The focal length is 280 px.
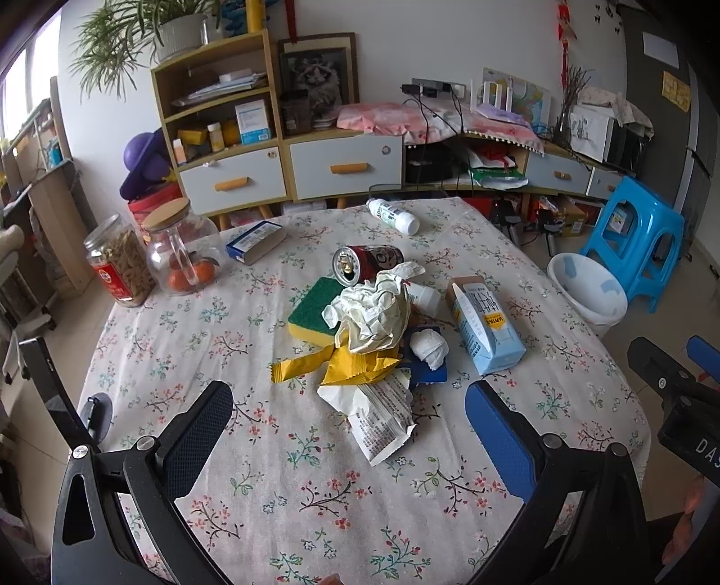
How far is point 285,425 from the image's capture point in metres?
0.235

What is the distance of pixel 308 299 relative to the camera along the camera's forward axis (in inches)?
12.26

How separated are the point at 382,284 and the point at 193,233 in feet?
0.970

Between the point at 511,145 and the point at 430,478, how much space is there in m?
1.233

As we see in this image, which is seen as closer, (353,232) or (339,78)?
(353,232)

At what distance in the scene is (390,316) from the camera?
9.01 inches

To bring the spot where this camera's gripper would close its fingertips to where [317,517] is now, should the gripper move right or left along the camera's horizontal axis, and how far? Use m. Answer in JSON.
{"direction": "left", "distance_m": 0.028}

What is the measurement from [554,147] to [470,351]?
1167 millimetres

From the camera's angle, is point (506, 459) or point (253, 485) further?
point (253, 485)

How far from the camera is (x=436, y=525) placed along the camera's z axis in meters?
0.162

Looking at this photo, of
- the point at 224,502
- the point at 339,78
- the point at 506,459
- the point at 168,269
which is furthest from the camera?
the point at 339,78

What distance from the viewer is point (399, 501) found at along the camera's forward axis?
0.598 ft

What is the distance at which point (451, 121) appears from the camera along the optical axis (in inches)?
30.29

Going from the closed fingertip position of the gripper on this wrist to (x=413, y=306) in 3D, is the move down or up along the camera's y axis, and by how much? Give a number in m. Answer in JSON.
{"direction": "up", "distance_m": 0.032}

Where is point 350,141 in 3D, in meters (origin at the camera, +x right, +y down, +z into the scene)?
(-0.004, -0.509, 0.760)

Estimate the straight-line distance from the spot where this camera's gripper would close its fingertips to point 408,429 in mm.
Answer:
125

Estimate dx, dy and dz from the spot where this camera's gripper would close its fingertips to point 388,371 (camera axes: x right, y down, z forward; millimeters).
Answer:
(31, 24, 100)

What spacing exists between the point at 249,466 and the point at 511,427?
0.223 m

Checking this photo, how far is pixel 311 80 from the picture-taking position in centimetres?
75.9

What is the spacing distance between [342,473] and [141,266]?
0.450 m

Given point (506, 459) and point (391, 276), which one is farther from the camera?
point (391, 276)

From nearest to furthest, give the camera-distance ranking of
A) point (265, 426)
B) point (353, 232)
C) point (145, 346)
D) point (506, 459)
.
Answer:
point (506, 459), point (265, 426), point (145, 346), point (353, 232)

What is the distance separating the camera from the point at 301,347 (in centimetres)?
30.0

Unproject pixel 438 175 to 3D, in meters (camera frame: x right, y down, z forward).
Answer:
(0.317, -0.465, 0.891)

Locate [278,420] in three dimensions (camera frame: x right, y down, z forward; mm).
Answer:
(-69, 111, 238)

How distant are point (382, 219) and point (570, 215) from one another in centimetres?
114.5

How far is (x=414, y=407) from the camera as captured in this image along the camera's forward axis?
0.245 m
